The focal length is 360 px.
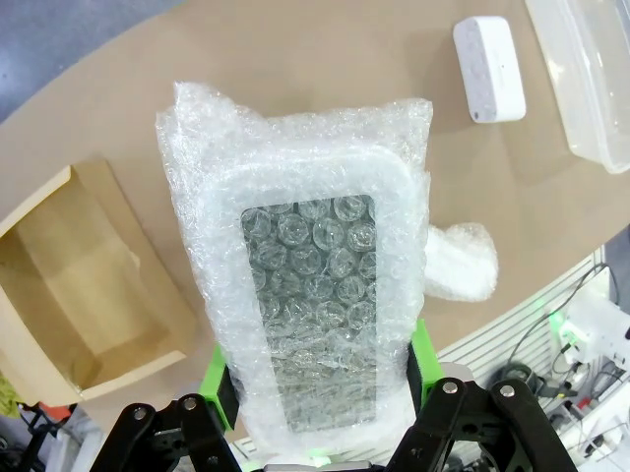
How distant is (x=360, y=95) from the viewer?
406 mm

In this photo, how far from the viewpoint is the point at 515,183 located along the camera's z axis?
1.539 feet

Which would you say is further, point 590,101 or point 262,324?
point 590,101

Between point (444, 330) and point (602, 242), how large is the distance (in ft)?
1.25

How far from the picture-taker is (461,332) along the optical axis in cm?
52.7

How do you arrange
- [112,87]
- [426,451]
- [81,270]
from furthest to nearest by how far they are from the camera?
1. [81,270]
2. [112,87]
3. [426,451]

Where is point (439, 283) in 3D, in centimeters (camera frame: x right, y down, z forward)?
(14.4, 5.0, 40.4)

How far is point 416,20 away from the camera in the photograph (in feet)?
1.27

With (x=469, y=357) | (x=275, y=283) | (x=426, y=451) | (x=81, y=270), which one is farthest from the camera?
(x=469, y=357)

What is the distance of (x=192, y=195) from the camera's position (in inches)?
3.83

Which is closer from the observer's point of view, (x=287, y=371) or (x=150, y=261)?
(x=287, y=371)

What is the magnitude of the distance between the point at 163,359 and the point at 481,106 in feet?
1.59

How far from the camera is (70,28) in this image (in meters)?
1.04

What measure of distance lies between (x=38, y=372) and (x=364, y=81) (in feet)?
1.86

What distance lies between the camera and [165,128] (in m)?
0.10

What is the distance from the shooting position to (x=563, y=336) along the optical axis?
721 millimetres

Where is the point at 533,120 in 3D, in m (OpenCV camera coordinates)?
(0.323, -0.181, 0.447)

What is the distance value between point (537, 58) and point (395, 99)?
0.26 metres

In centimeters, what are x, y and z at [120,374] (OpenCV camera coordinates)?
(-23.7, 16.0, 36.7)

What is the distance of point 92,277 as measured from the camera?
0.41m

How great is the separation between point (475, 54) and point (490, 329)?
0.57m

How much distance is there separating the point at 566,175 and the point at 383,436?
1.781 feet

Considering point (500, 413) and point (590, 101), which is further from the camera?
point (590, 101)
